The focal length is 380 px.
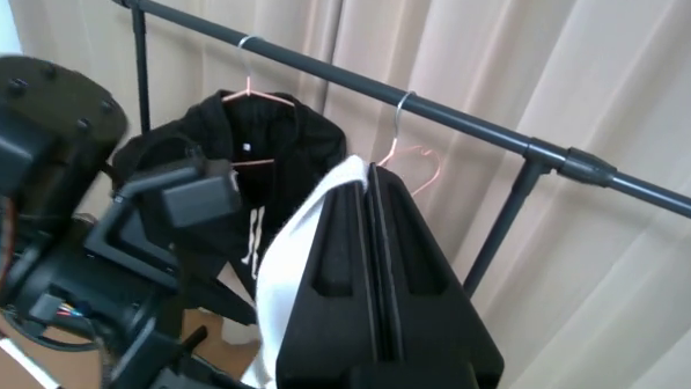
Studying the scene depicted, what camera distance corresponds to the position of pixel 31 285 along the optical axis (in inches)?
7.65

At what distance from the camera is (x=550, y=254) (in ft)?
2.44

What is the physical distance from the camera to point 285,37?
0.82 meters

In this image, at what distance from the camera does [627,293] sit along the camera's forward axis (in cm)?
68.6

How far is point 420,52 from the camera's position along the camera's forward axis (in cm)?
66.0

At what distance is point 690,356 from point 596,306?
15.2cm

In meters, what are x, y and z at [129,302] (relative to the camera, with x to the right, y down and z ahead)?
(-0.123, 0.062, 0.208)

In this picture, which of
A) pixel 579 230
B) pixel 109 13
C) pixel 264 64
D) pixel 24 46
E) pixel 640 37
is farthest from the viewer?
pixel 24 46

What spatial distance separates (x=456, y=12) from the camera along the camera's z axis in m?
0.63

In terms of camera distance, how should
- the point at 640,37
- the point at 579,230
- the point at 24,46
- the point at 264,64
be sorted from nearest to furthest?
the point at 640,37, the point at 579,230, the point at 264,64, the point at 24,46

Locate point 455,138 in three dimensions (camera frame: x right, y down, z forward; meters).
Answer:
(0.215, -0.111, 0.745)

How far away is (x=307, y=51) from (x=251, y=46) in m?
0.27

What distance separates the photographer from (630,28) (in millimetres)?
551

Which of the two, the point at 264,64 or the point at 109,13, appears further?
the point at 109,13

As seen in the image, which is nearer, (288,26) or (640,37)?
(640,37)

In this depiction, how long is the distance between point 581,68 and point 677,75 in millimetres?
120

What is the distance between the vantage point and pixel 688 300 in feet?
2.07

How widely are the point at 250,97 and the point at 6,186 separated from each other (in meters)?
0.49

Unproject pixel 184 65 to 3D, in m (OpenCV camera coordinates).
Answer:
(-0.438, -0.351, 1.003)

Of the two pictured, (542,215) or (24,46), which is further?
(24,46)

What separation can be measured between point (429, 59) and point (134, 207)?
1.920ft

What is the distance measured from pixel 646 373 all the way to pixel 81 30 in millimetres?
1683

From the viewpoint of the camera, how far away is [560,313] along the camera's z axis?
74.8 centimetres
